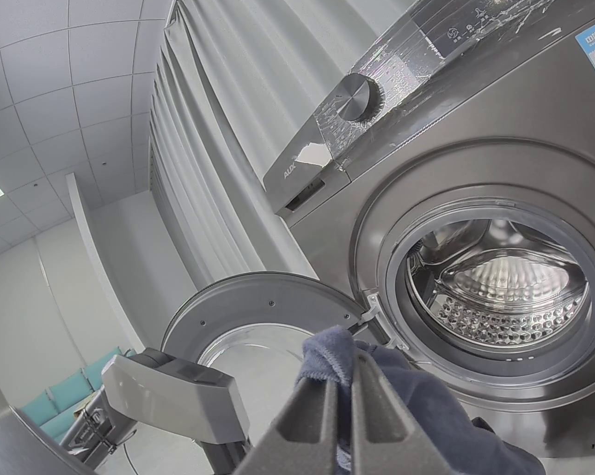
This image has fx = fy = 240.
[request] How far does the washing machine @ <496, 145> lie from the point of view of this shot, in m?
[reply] 0.181
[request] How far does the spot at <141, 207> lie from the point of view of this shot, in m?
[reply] 3.995
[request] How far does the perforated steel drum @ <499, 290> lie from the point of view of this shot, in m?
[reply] 0.473
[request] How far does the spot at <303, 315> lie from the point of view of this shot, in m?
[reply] 0.406
